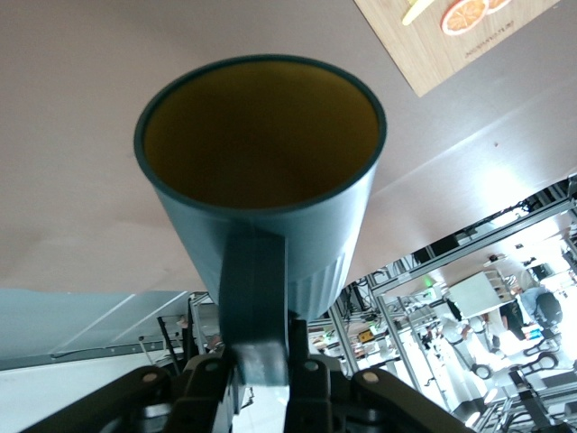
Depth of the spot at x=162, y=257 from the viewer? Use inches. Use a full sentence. From where the picture was taken, the spot at x=162, y=257 is about 33.0 in away.
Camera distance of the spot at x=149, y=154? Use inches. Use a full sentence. From where the picture was taken, the spot at x=149, y=154 is about 4.6 in away.
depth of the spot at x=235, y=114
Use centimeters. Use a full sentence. The camera is separated from the spot at x=235, y=114 by 14.9 cm.
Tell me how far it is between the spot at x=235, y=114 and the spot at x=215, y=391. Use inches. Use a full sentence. A straight line from the spot at x=235, y=114 to the spot at x=215, y=391 would be 4.2 in long.
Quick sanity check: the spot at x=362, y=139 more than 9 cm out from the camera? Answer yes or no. yes
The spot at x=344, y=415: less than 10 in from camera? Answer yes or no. yes
